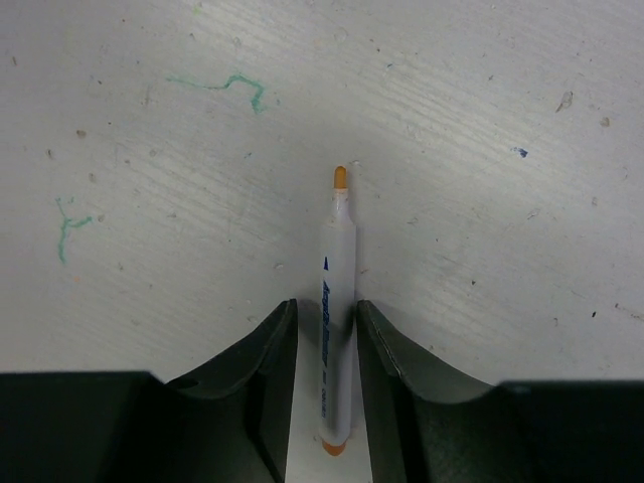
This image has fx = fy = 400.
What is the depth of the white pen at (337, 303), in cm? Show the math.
True size ≈ 11.3 cm
Endpoints: (336, 449), (339, 166)
Size in the image = √((339 − 336)² + (449 − 166)²) = 283 px
Distance = focal length × true size ÷ size in the image = 400 × 11.3 ÷ 283 = 16.0 cm
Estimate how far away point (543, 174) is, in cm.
13.5
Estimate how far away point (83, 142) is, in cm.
14.7
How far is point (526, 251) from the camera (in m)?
0.14
